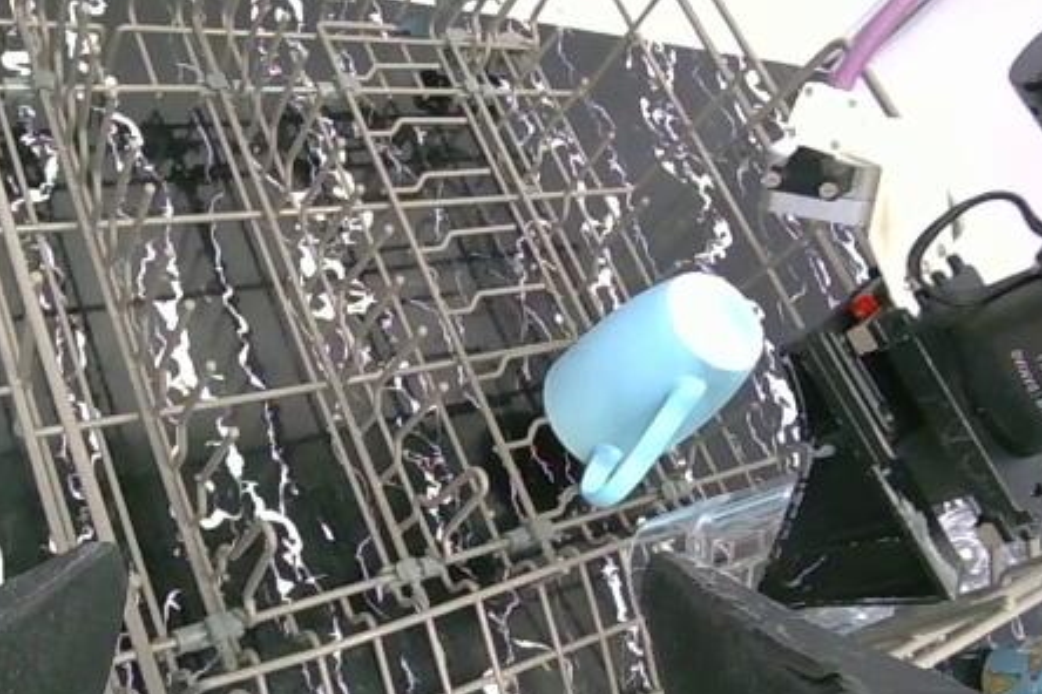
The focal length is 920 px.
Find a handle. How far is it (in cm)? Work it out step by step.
Location: (613, 470)
Endpoints: (586, 498), (703, 381)
Span in pixels = √((703 - 586)² + (498 - 381)²) = 165 px
Physical span ≈ 8.9 cm
Distance = focal length · physical span / span in pixels = 920 · 8.9 / 165 = 49.6 cm
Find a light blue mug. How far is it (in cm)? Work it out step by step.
Location: (665, 362)
Endpoints: (569, 449), (738, 293)
Span in pixels = √((738 - 569)² + (449 - 293)²) = 230 px
Physical span ≈ 12.2 cm
Distance = focal length · physical span / span in pixels = 920 · 12.2 / 230 = 48.8 cm
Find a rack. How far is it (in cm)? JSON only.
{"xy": [294, 209], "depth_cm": 56.4}
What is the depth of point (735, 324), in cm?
46.0
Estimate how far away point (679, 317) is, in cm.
45.7
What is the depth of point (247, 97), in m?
0.59
